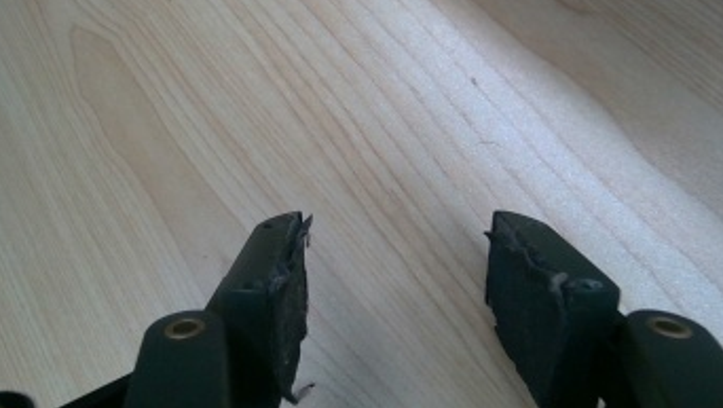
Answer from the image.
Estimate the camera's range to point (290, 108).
15.2 centimetres
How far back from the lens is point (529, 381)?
8.1 centimetres
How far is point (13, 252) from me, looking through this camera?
17.9 centimetres
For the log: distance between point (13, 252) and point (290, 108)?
12.8 centimetres
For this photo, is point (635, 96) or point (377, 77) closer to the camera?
point (635, 96)
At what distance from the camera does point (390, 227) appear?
13.3 centimetres
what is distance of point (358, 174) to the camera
14.0 centimetres
